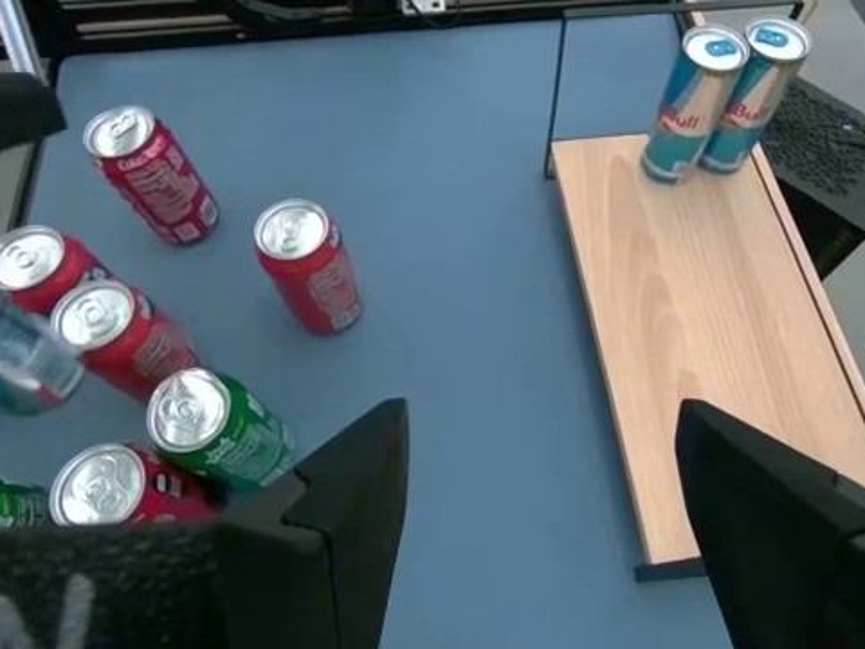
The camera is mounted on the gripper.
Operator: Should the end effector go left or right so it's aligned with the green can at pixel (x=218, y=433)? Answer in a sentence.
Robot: Horizontally, the green can at pixel (x=218, y=433) is offset from the gripper to the left.
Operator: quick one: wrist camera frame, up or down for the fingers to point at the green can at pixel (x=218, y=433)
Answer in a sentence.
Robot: To aim directly at the green can at pixel (x=218, y=433), the end effector must shift, in its own camera frame, down.
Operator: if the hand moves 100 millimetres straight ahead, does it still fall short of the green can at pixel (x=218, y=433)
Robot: Yes.
